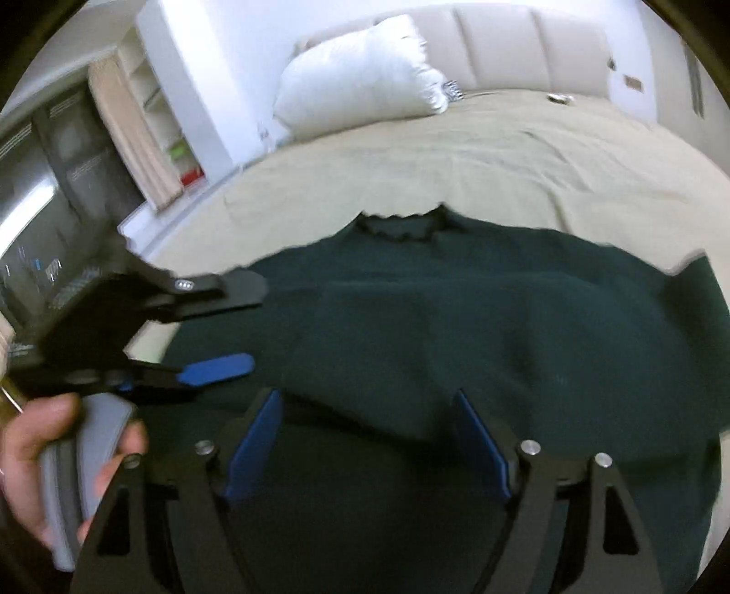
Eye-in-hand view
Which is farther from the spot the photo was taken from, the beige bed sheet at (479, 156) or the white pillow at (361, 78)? the white pillow
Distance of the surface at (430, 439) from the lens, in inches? 5.3 inches
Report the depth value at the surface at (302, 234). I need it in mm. 358 millimeters
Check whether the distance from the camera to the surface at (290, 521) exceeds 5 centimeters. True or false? true
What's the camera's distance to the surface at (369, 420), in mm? 142 millimeters
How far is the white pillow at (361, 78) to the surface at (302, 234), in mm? 764 millimeters
